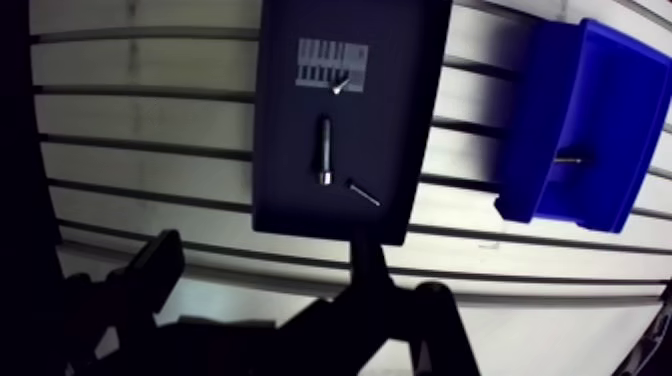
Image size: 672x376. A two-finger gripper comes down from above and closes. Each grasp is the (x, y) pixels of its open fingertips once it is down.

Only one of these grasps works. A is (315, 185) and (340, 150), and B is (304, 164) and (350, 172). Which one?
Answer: B

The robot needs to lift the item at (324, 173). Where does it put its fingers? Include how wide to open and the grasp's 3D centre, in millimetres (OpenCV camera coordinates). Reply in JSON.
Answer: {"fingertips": [[307, 147], [346, 150]], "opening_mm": 30, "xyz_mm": [-4, -38, 296]}

